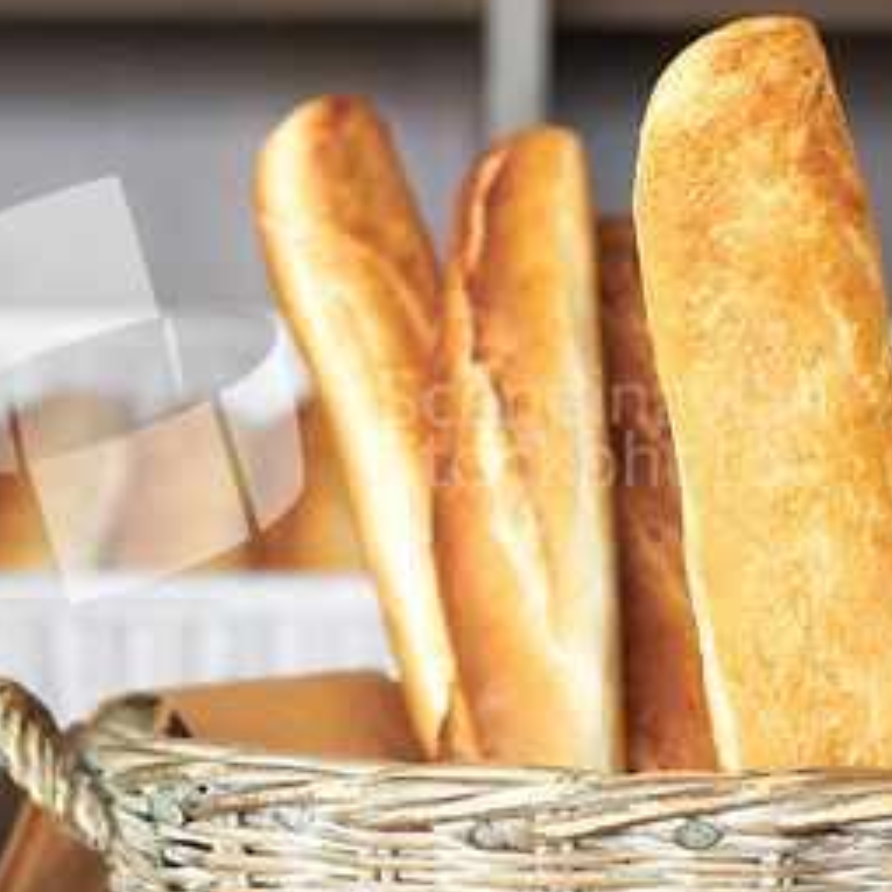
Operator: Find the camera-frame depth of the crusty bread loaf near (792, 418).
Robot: about 940 mm
